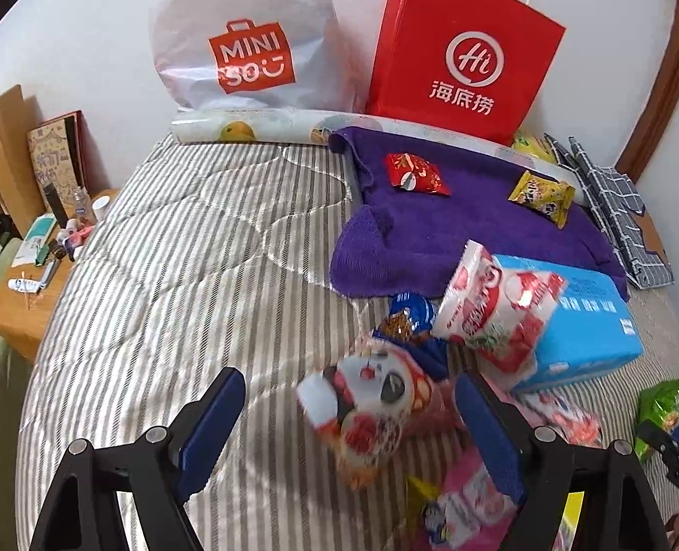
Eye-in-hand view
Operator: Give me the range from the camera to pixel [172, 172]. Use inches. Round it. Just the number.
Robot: 11
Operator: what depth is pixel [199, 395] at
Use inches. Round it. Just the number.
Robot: 6
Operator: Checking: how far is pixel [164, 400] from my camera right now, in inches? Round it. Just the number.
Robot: 6
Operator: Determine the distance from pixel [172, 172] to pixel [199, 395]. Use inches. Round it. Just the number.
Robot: 10
